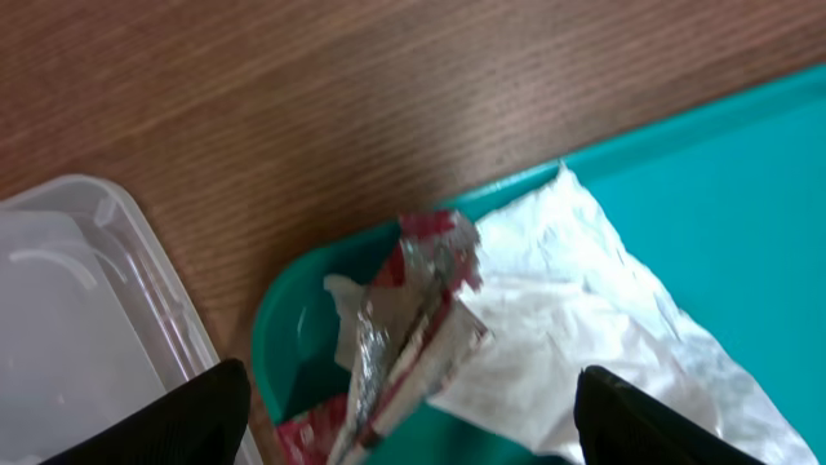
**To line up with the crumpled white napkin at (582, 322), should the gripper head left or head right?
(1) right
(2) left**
1

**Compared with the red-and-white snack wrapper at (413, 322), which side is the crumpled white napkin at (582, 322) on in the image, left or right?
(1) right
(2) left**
1

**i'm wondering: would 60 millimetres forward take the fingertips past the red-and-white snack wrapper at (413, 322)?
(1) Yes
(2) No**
1

